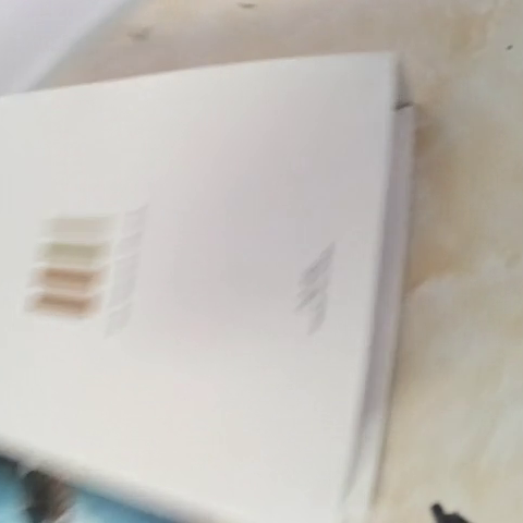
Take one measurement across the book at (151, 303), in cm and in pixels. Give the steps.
Real size ≈ 16.1 cm
Endpoints: (132, 498), (175, 72)
Apparent size = √((175 - 132)² + (498 - 72)²) = 428 px
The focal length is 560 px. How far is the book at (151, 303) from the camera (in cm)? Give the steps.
Depth = focal length × real size / apparent size = 560 × 16.1 / 428 = 21.1 cm
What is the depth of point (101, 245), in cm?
21.5
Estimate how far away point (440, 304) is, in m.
0.189
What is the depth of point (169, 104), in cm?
21.3
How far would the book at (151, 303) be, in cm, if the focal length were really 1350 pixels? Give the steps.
Depth = focal length × real size / apparent size = 1350 × 16.1 / 428 = 50.8 cm
